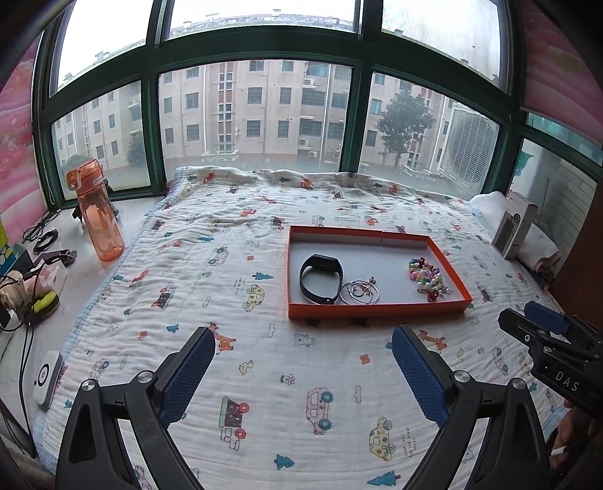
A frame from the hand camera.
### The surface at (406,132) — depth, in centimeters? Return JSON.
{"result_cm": 58.2}

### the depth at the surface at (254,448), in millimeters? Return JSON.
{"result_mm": 165}

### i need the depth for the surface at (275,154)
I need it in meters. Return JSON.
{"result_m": 0.626}

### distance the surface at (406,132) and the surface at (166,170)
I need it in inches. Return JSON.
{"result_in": 30.3}

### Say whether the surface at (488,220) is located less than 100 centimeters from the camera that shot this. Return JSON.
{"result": true}

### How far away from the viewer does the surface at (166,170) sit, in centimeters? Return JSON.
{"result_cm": 61.2}

